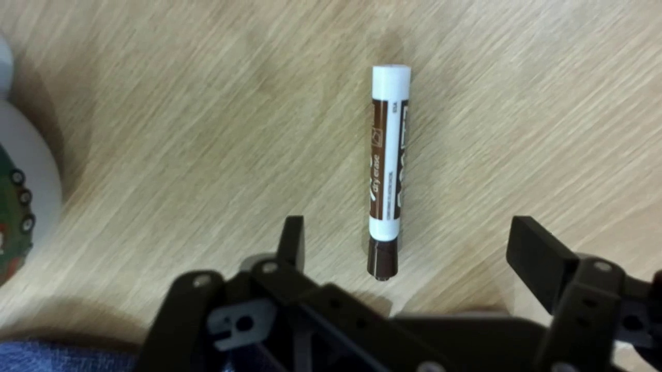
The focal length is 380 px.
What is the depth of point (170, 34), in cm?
18.7
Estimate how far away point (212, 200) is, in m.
0.220
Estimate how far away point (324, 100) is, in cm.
19.8
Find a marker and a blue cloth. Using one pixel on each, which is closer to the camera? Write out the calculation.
Marker: pixel (391, 75), depth ≈ 17.5 cm
Blue cloth: pixel (26, 355), depth ≈ 23.9 cm
Depths: 17.5 < 23.9
Closer: marker
